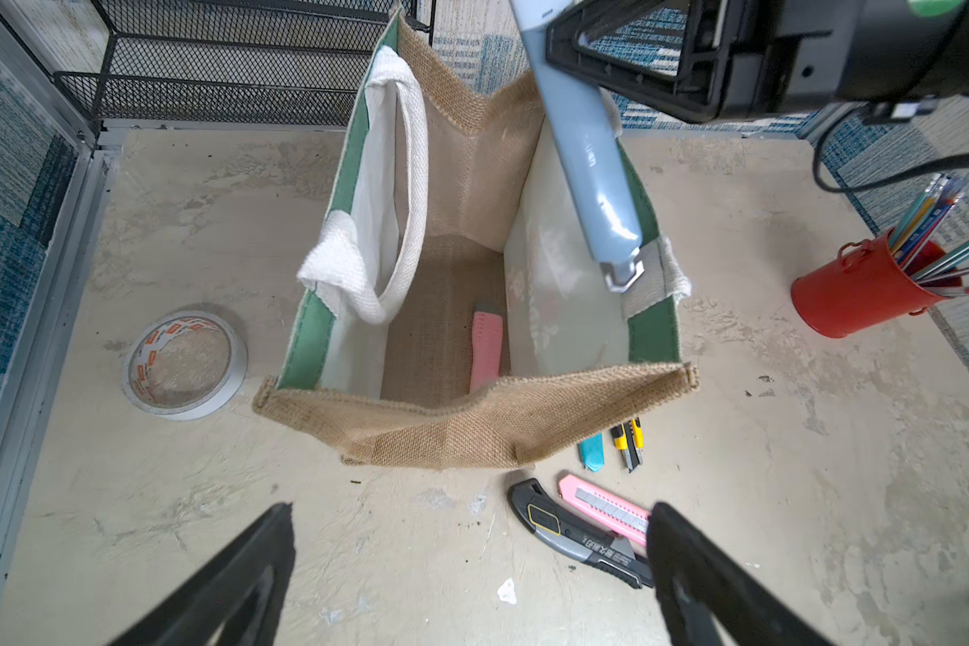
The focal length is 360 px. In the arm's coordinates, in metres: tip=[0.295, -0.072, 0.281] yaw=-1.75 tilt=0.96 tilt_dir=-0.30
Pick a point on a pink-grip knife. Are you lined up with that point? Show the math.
Pink-grip knife: at (603, 507)
Going straight down, the gripper lands at: (423, 515)
Error right in the image ≈ 0.176 m
Error up in the image ≈ 0.005 m
Image right, in the arm's axes = (cos(yaw), sin(yaw)) = (cos(-1.75), sin(-1.75)) = (-0.178, -0.984)
Image up, in the arm's axes = (-sin(yaw), cos(yaw)) = (0.984, -0.178)
Move = error right · image right + error up · image up = 0.176 · (-0.178, -0.984) + 0.005 · (0.984, -0.178) = (-0.026, -0.174) m
New position = tip + move = (0.295, -0.072) + (-0.026, -0.174) = (0.269, -0.246) m
Distance to move = √((-0.026)² + (-0.174)²) = 0.176 m
Lined up (within 0.02 m)? 0.176 ≥ 0.02, so no
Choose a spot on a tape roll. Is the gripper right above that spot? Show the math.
Tape roll: at (186, 321)
Going straight down, the gripper lands at: (423, 515)
Error right in the image ≈ -0.234 m
Error up in the image ≈ 0.153 m
Image right, in the arm's axes = (cos(yaw), sin(yaw)) = (cos(-1.75), sin(-1.75)) = (-0.178, -0.984)
Image up, in the arm's axes = (-sin(yaw), cos(yaw)) = (0.984, -0.178)
Move = error right · image right + error up · image up = -0.234 · (-0.178, -0.984) + 0.153 · (0.984, -0.178) = (0.192, 0.203) m
New position = tip + move = (0.295, -0.072) + (0.192, 0.203) = (0.487, 0.131) m
Distance to move = √(0.192² + 0.203²) = 0.279 m
Lined up (within 0.02 m)? 0.279 ≥ 0.02, so no
